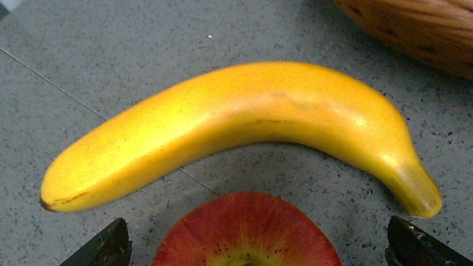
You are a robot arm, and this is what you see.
The yellow banana @ <311, 105>: nearer than 0.05 m to the end effector's fingertips? (Y/N) Answer: N
how far is the woven basket @ <416, 7> away from the gripper tips Answer: Looks like 0.118 m.
